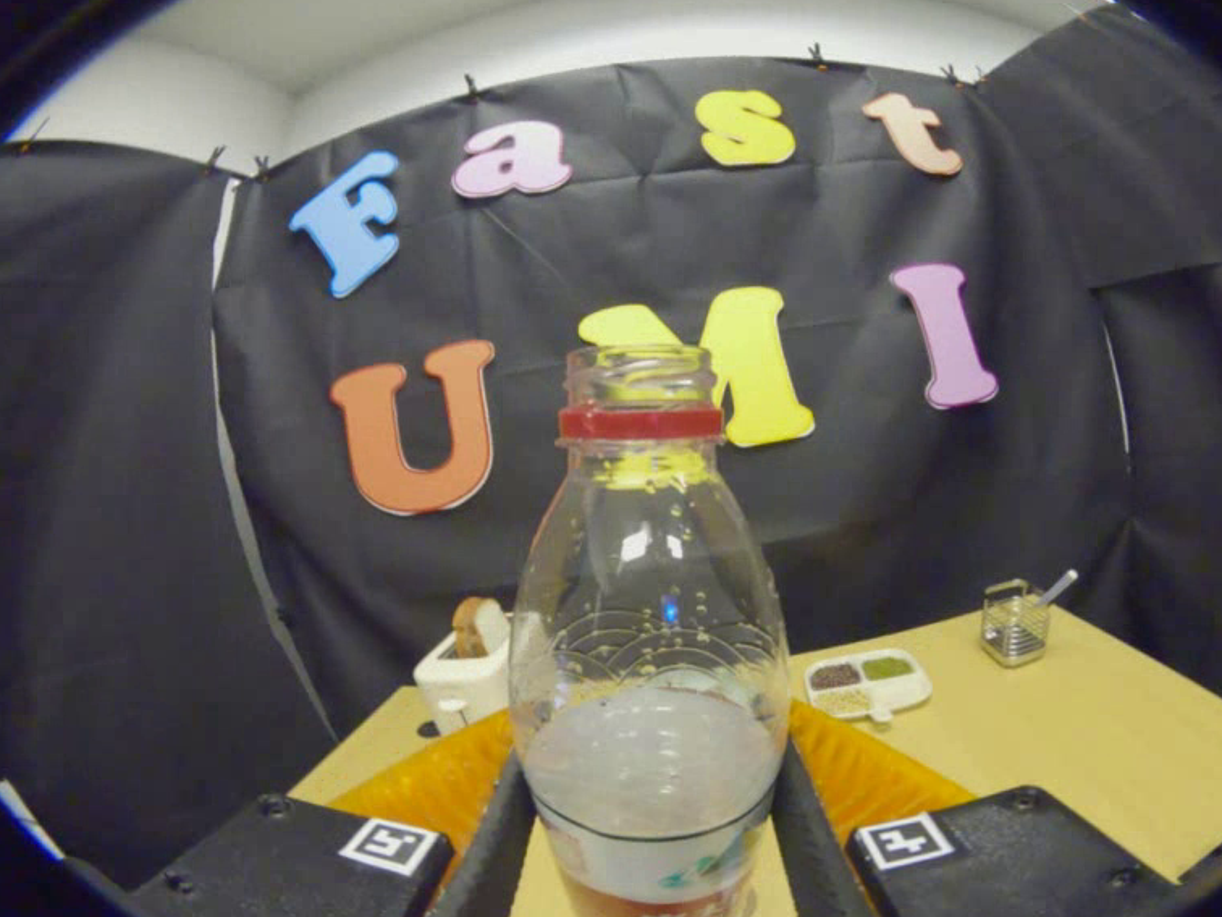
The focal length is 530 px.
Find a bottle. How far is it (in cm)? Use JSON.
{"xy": [650, 654], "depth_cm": 9.4}
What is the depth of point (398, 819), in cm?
8.1
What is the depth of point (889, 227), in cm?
77.3
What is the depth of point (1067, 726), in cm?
38.7
